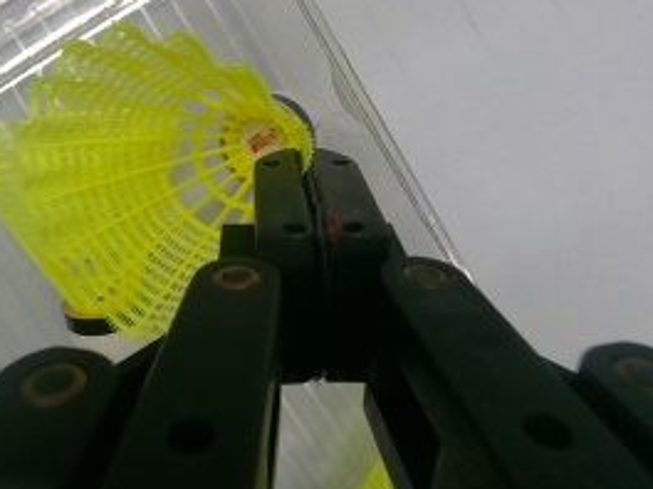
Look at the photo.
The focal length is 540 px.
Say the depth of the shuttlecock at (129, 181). The depth is 0.163 meters.
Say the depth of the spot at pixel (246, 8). The depth is 0.181 meters.
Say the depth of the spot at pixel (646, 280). The depth is 0.218 meters.
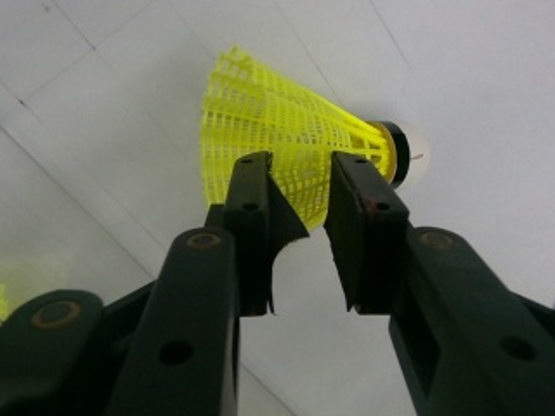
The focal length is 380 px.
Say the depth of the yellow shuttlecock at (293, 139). The depth is 0.112 meters.
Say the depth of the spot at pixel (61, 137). The depth is 0.131 meters.
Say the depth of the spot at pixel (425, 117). The depth is 0.157 meters.
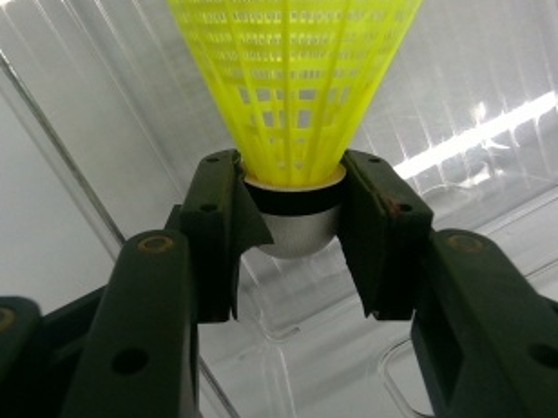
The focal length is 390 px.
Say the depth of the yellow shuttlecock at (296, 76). The depth is 0.081 meters.
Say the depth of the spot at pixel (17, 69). The depth is 0.123 meters.
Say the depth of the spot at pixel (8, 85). The depth is 0.124 meters.
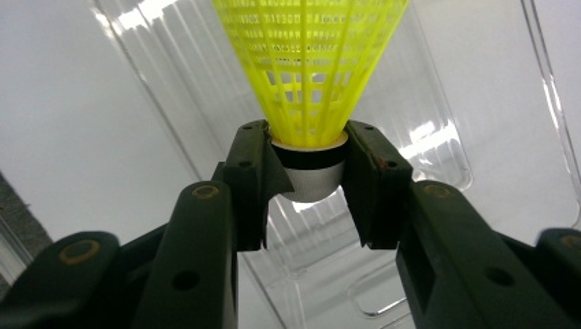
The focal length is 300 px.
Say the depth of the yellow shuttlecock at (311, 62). The depth is 0.072 meters.
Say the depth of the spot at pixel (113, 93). The depth is 0.176 meters.
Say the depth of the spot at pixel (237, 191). The depth is 0.078 meters.
